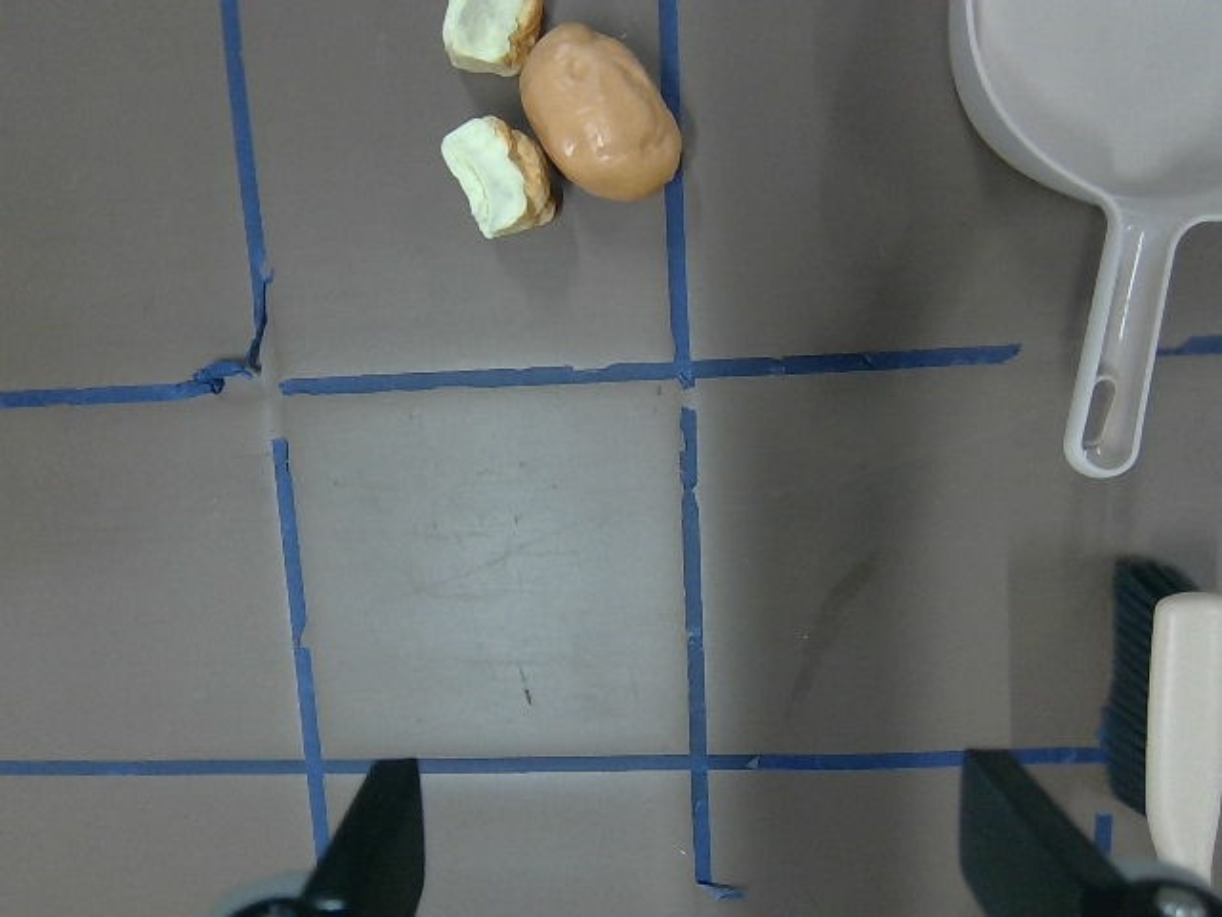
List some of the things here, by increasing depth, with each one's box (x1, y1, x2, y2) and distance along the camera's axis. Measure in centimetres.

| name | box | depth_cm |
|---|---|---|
| cream bread piece | [519, 23, 682, 201] | 42.6 |
| cream bread piece | [441, 117, 556, 239] | 44.5 |
| white brush | [1146, 592, 1222, 883] | 45.6 |
| white plastic pan | [951, 0, 1222, 478] | 46.0 |

